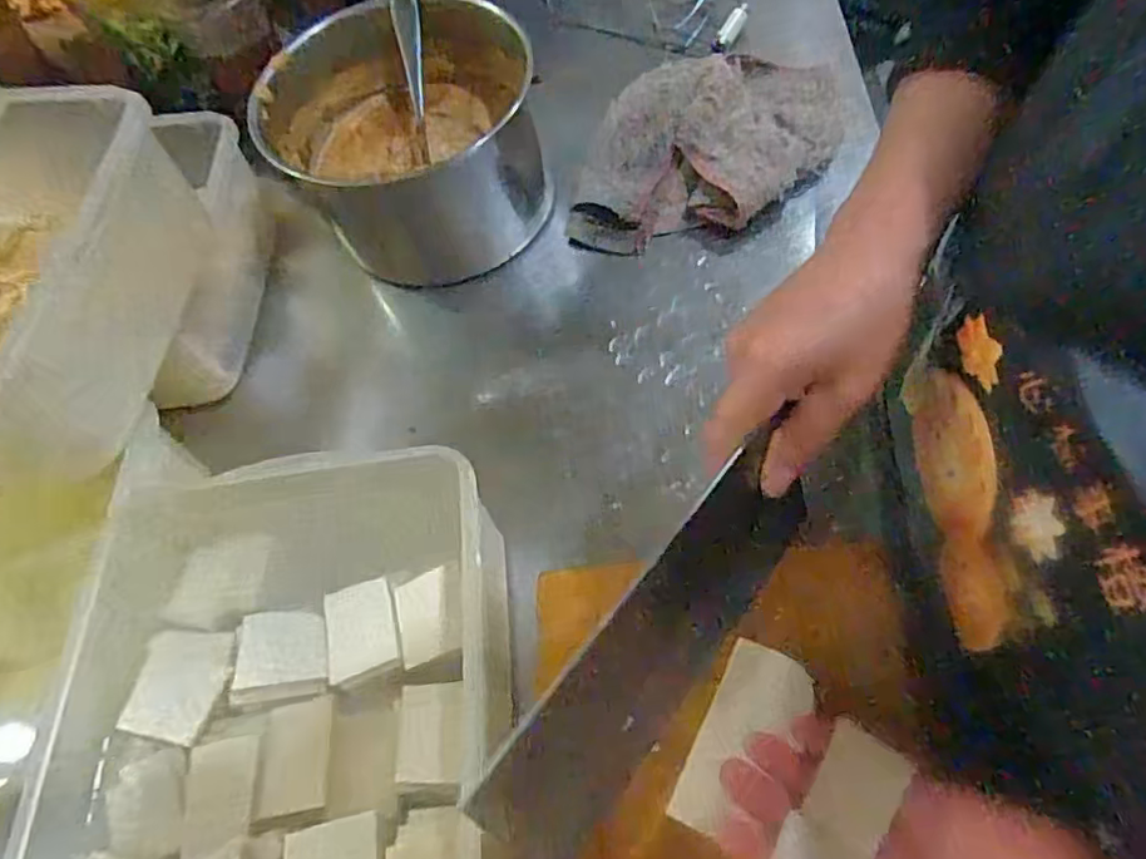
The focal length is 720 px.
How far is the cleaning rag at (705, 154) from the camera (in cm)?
58.4
